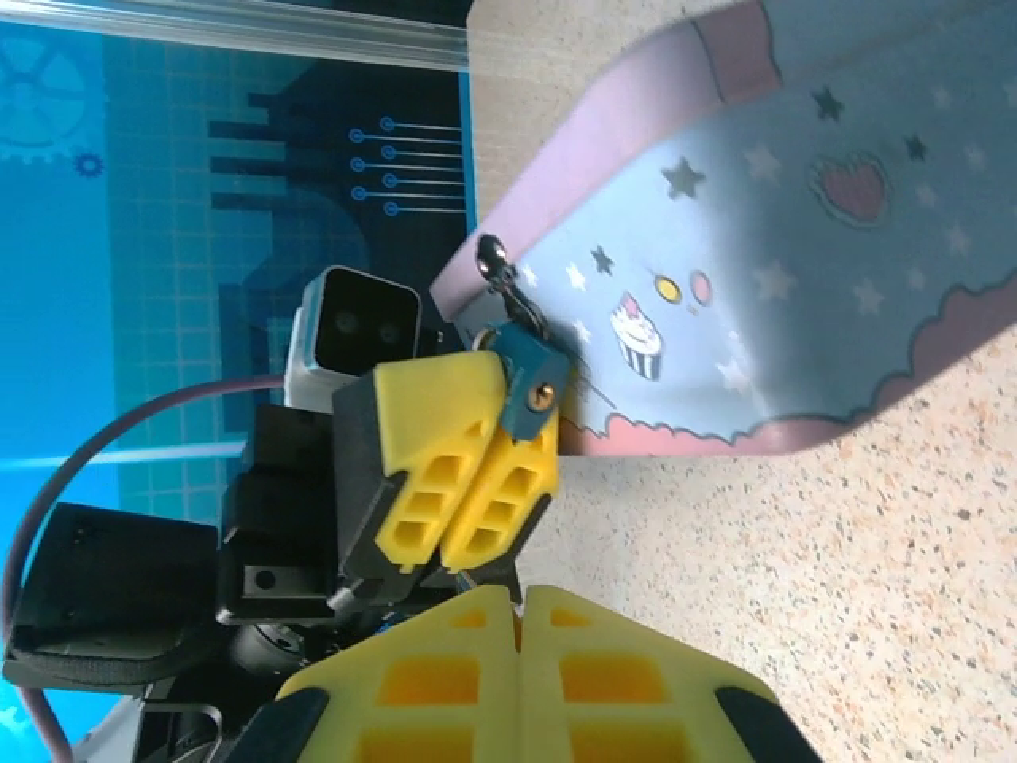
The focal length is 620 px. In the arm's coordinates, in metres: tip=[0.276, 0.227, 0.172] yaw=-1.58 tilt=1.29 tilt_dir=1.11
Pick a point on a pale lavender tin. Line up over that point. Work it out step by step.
Pale lavender tin: pixel (795, 239)
Going straight down, the gripper lands: right of the picture
Error right in the picture ≈ 0.002 m
Error up in the picture ≈ 0.059 m
Picture right, in the arm's axes = (cos(yaw), sin(yaw)) = (cos(-1.58), sin(-1.58)) = (-0.009, -1.000)
Picture up, in the arm's axes = (-sin(yaw), cos(yaw)) = (1.000, -0.009)
Move = error right · picture right + error up · picture up = 0.002 · (-0.009, -1.000) + 0.059 · (1.000, -0.009) = (0.059, -0.003) m
New position = tip + move = (0.276, 0.227) + (0.059, -0.003) = (0.335, 0.224) m
Length of the move = √(0.059² + (-0.003)²) = 0.059 m
Lined up already (within 0.02 m)? 0.059 ≥ 0.02, so no
